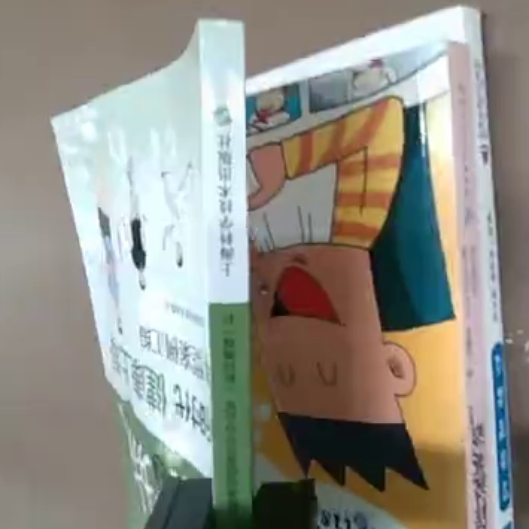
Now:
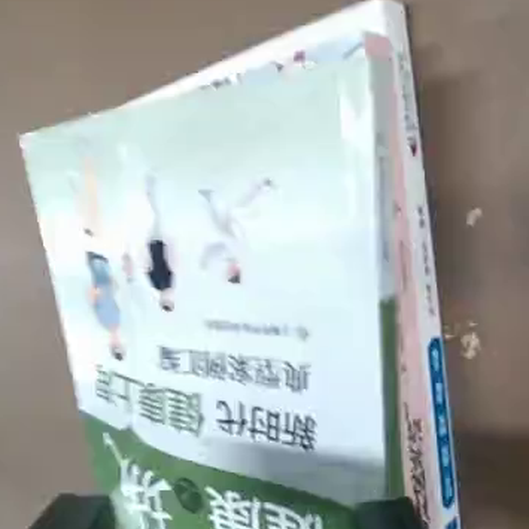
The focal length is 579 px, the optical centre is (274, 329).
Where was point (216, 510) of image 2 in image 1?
hidden
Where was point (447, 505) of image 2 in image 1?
[503, 509]
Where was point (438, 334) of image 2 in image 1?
[501, 340]
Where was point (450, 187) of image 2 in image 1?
[519, 194]
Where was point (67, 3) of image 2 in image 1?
[117, 2]
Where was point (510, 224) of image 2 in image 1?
out of view
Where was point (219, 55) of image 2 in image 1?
[278, 58]
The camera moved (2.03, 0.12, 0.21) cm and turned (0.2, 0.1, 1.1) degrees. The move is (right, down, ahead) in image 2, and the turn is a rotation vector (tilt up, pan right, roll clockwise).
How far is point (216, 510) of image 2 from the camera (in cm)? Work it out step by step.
In image 1: hidden, so can't triangulate
Estimated depth ≈ 21.9 cm
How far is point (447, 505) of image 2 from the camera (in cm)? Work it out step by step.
In image 1: (503, 509)
Lens distortion: small
Corrected for the turn = (503, 509) rotated by (-0.2, -0.1, -1.1) degrees = (506, 507)
Parallax in x = 506 - 447 = 59 px
Pixels from centre = 506 - 274 = 232 px
Depth = (focal length · move right - pixels from centre · move ahead) / parallax = (579 · 2.03 - 232 · 0.21) / 59 = (1175.37 - 48.72) / 59 = 1126.65 / 59 = 19.1 cm
